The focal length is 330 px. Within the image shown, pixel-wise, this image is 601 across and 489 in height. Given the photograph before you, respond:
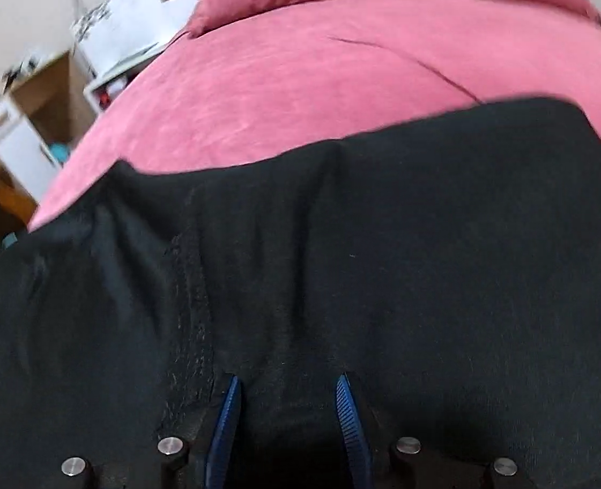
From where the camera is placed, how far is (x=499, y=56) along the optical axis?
0.293m

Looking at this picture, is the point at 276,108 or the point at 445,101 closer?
the point at 445,101

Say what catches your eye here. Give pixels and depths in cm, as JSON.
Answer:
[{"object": "black pants", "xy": [342, 271], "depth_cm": 14.9}, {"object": "pink bed", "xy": [342, 55], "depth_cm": 34.5}]

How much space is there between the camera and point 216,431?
3.15 inches

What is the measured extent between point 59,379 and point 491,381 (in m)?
0.223

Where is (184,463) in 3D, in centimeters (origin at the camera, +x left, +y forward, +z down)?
(2.9, 6.5, 5.3)

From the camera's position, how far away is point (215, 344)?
136mm

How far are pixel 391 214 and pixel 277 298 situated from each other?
7.0 centimetres

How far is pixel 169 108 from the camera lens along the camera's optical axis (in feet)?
1.261

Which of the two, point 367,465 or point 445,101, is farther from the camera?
point 445,101

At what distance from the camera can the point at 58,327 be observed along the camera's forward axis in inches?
6.66

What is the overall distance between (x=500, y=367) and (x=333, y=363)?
6.7 cm

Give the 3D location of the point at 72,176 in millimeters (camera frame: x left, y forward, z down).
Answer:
(300, 361, -103)

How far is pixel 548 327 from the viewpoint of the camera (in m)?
0.106

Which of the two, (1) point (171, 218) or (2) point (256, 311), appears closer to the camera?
(2) point (256, 311)

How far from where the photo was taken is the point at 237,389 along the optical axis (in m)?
0.111

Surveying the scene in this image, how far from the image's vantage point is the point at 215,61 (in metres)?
0.491

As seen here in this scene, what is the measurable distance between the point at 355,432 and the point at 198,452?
44 mm
